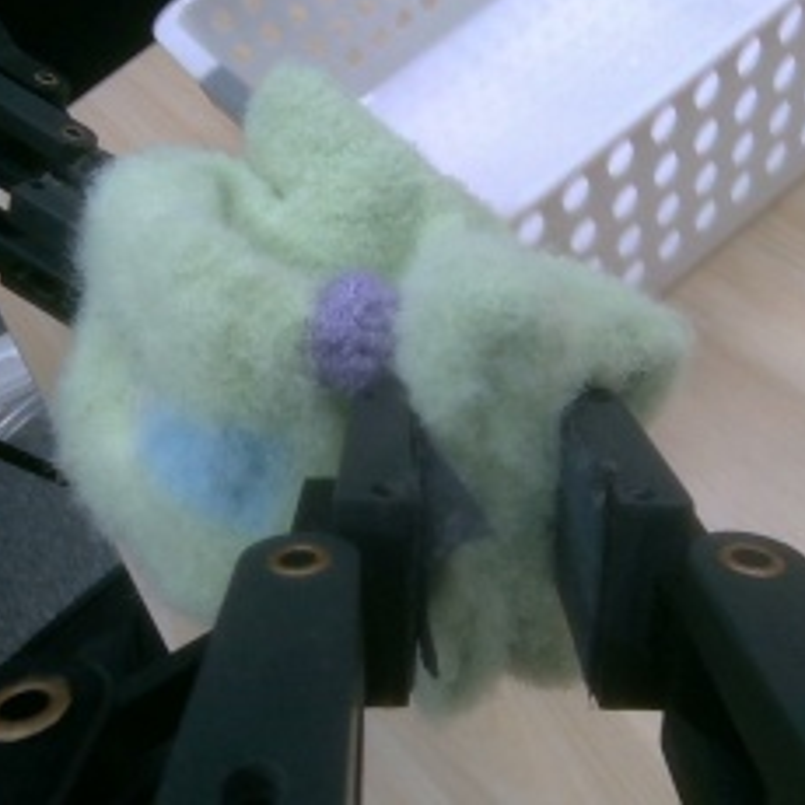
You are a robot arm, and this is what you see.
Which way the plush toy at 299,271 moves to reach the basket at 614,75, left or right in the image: right.
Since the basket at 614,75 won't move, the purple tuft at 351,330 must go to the right in the image to meet it.
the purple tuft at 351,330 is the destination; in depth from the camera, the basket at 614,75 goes closer
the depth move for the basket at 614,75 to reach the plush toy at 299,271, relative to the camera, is closer
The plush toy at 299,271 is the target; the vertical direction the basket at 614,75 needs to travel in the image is down.
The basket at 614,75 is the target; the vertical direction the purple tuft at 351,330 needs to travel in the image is up.
